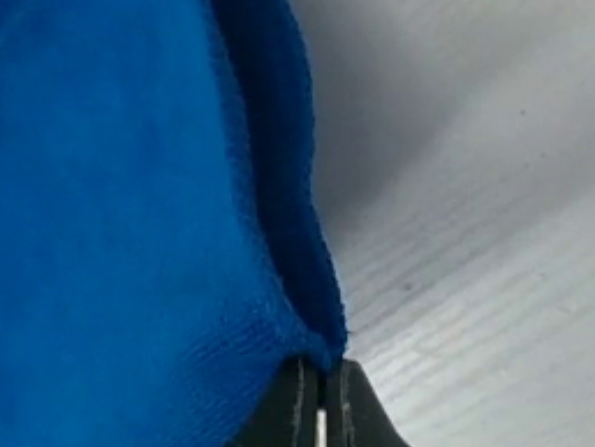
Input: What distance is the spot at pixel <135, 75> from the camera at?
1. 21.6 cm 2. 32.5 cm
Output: 1
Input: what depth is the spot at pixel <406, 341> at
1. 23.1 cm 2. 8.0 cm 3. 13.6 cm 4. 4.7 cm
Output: 1
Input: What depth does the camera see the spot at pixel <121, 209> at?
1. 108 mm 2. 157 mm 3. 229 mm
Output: 3
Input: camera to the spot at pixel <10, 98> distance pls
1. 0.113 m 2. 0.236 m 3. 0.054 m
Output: 2
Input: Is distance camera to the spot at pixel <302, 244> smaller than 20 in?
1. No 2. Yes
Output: 2
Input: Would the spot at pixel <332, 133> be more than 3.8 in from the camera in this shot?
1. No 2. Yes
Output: 2
